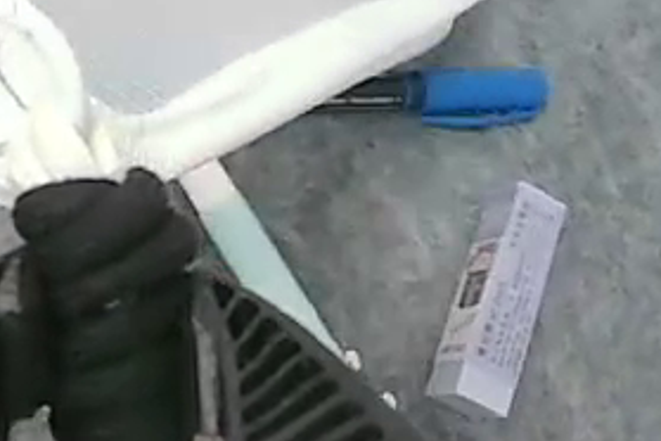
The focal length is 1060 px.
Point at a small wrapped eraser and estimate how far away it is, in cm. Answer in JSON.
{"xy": [498, 299], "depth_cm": 28.2}
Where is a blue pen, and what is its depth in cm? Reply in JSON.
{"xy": [463, 98], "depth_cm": 29.6}
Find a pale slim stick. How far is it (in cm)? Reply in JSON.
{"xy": [242, 233], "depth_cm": 26.8}
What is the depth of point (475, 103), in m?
0.297
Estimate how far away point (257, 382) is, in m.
0.110
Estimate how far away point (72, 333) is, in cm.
12.5
